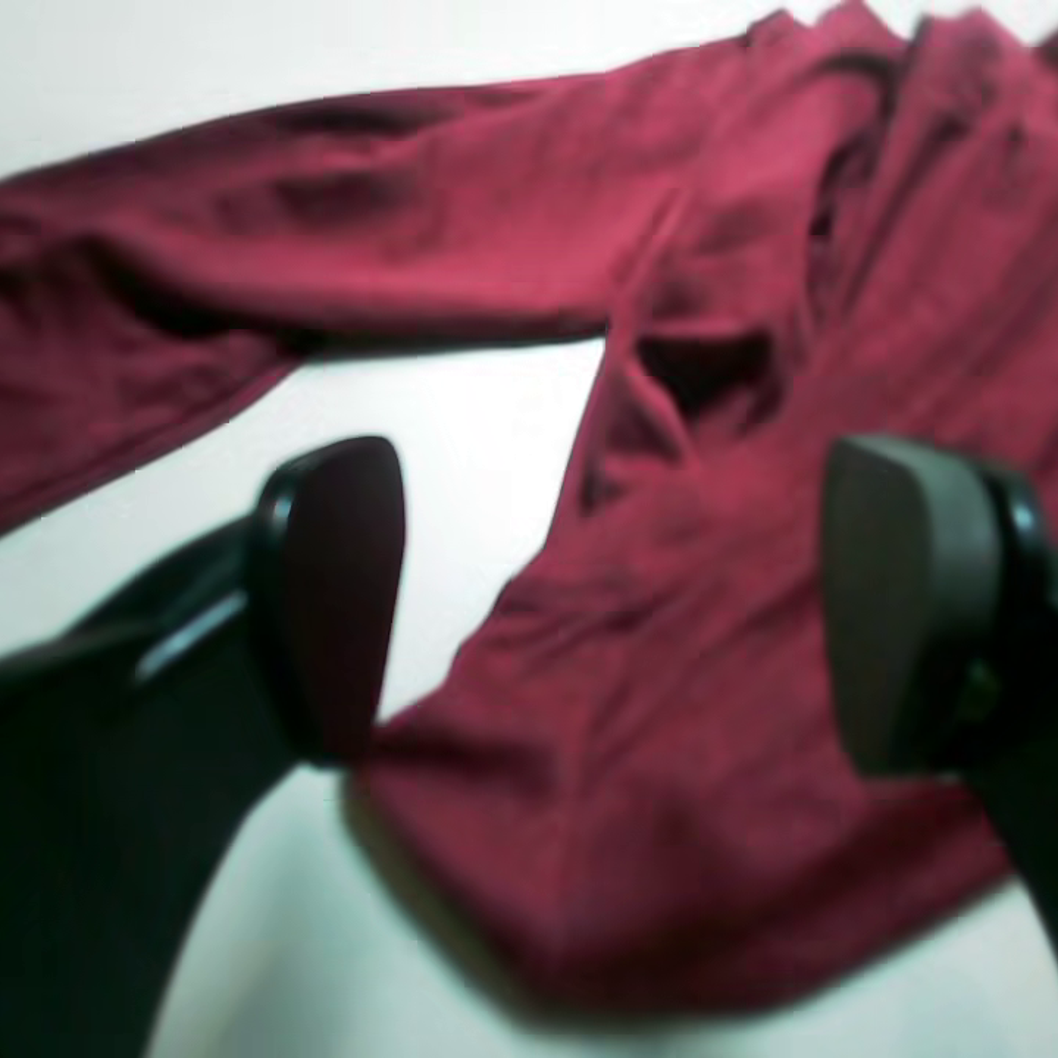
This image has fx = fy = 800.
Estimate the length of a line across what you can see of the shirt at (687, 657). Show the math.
Actual size ≈ 26.3 cm
Edges: (579, 77), (752, 1005)
Size in the image = √((752 − 579)² + (1005 − 77)²) = 944 px
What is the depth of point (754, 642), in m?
0.186
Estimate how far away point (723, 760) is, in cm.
17.9
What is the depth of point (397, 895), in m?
0.179
